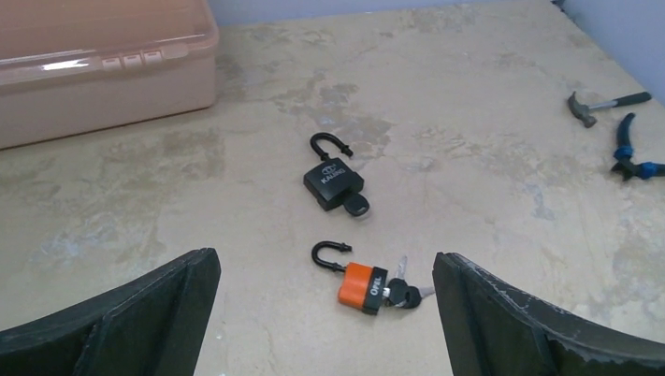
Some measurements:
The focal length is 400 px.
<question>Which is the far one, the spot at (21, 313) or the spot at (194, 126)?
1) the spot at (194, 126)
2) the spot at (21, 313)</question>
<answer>1)</answer>
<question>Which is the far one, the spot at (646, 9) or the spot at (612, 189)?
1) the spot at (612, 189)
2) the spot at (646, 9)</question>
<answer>2)</answer>
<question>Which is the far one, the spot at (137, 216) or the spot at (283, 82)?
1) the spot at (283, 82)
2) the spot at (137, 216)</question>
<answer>1)</answer>
